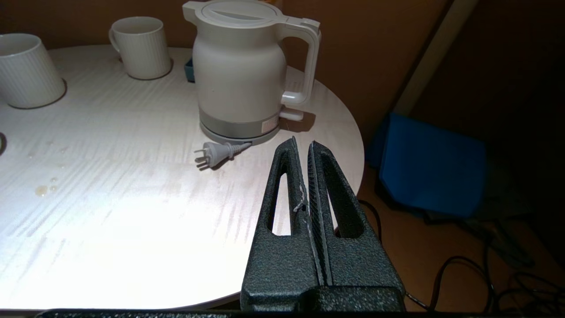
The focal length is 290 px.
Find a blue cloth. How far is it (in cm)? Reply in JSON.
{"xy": [428, 159], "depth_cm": 73.5}
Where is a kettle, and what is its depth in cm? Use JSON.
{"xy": [244, 27], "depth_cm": 33.0}
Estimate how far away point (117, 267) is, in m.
0.310
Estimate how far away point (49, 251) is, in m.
0.317
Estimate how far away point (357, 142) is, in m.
0.461
